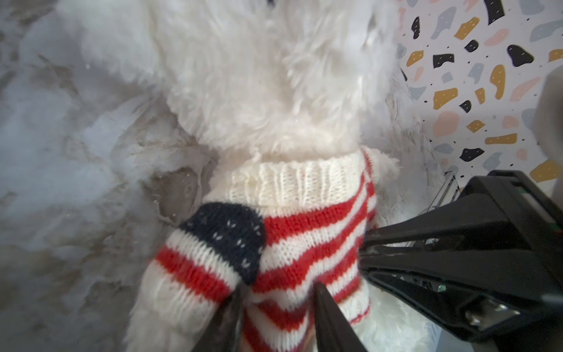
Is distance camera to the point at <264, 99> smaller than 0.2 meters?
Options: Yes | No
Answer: Yes
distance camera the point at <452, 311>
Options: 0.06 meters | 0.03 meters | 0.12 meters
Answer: 0.12 meters
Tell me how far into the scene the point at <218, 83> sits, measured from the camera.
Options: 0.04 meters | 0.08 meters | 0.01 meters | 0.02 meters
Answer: 0.08 meters
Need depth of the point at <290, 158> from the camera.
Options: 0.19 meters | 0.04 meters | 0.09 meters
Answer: 0.09 meters
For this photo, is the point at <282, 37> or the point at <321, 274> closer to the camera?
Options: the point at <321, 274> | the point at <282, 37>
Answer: the point at <282, 37>
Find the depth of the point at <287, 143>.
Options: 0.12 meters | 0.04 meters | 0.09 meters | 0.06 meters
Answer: 0.09 meters
